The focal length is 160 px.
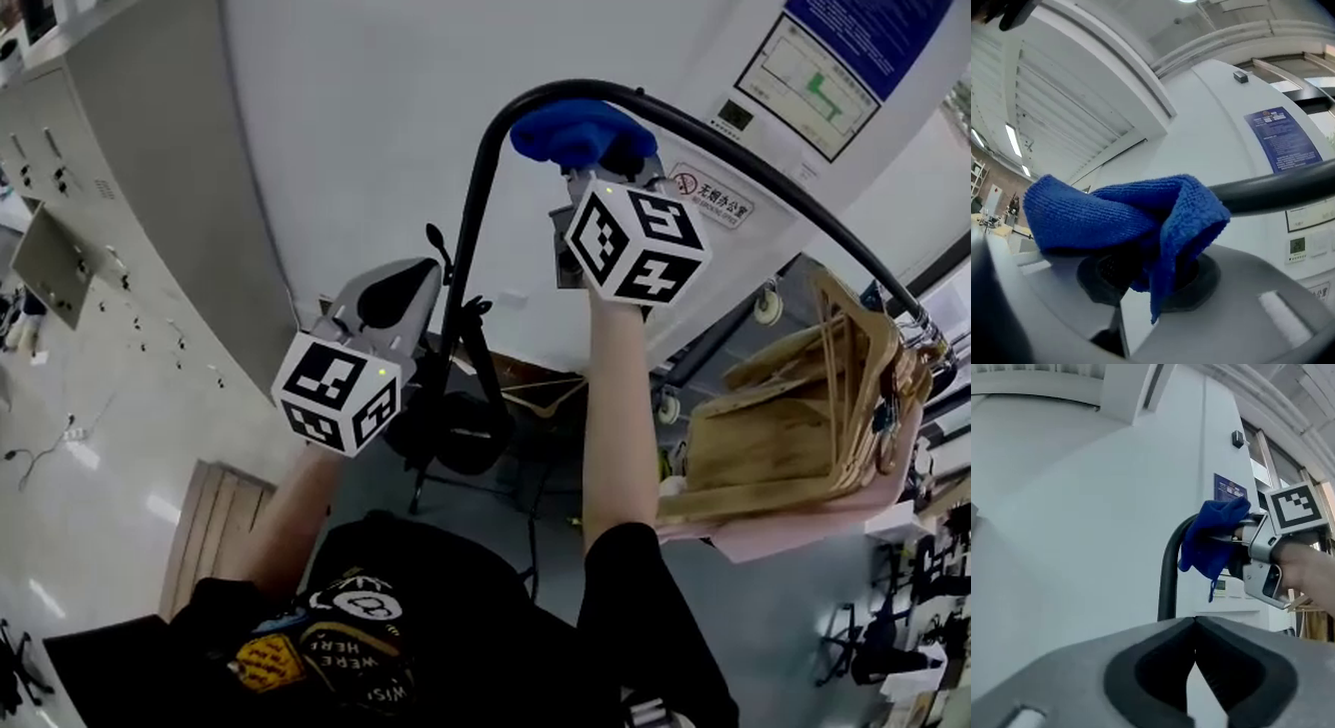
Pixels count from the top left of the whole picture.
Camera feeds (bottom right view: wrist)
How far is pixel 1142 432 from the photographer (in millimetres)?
899

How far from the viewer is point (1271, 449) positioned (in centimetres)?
230.0

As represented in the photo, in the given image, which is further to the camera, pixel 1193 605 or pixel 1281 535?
pixel 1193 605

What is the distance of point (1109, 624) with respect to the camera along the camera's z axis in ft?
1.971

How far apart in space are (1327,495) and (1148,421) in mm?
4760

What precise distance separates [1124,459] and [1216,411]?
1296 mm

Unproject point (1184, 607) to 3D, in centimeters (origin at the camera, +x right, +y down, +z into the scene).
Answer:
(13.0, 27.8, 67.7)

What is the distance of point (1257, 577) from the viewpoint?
0.566ft

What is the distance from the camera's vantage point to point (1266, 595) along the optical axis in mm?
162

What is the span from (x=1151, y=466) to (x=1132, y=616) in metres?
0.765

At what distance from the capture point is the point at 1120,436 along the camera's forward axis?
33.24 inches

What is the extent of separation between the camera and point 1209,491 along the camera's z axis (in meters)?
0.873

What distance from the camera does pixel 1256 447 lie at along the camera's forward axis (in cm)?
209.6

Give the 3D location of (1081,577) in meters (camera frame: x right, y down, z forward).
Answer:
(-0.285, 0.124, 0.624)

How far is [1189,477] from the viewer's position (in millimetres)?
891

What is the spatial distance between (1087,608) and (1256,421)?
360.3 centimetres

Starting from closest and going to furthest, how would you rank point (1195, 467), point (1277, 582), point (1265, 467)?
point (1277, 582) < point (1195, 467) < point (1265, 467)

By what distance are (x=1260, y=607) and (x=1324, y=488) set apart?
15.350 feet

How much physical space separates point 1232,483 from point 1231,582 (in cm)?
69.2

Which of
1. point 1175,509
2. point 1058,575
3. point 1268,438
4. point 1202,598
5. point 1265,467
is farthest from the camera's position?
point 1268,438

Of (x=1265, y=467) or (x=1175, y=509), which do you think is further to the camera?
(x=1265, y=467)

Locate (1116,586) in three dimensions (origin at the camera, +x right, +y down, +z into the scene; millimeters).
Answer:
(-153, 161, 647)

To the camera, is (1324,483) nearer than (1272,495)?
No
